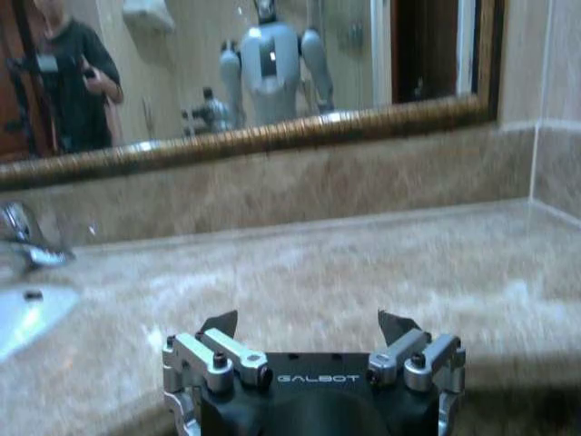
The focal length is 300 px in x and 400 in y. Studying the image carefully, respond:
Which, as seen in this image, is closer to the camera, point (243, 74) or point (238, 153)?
point (238, 153)

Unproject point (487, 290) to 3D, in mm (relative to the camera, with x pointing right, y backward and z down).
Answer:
(260, -391, 65)

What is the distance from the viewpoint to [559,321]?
32.8 centimetres

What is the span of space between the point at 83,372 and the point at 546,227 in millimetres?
739

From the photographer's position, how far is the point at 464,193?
0.641 metres

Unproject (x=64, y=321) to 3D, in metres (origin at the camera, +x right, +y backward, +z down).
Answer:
(-0.364, -0.466, 0.115)

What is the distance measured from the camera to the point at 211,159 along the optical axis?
677 mm

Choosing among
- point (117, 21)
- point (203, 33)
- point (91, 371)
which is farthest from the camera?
point (203, 33)

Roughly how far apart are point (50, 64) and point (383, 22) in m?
1.832

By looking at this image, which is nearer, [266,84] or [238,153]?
[238,153]

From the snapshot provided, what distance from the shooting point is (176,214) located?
2.332ft

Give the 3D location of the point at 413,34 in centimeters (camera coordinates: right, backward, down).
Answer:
(61.5, -148.9, -72.7)

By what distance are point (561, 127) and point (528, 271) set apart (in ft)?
0.917

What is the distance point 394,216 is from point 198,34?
2.736 meters

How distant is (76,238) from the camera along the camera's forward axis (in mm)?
747

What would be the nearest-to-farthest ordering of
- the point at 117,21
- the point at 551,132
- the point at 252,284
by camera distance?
the point at 252,284
the point at 551,132
the point at 117,21

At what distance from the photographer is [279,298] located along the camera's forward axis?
1.454ft

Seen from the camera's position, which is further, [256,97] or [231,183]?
[256,97]

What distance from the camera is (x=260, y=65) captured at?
1.365 metres

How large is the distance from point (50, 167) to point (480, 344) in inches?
34.87

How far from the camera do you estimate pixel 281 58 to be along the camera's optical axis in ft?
4.417

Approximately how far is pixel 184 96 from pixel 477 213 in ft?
8.612

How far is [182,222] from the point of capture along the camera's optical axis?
0.714 m
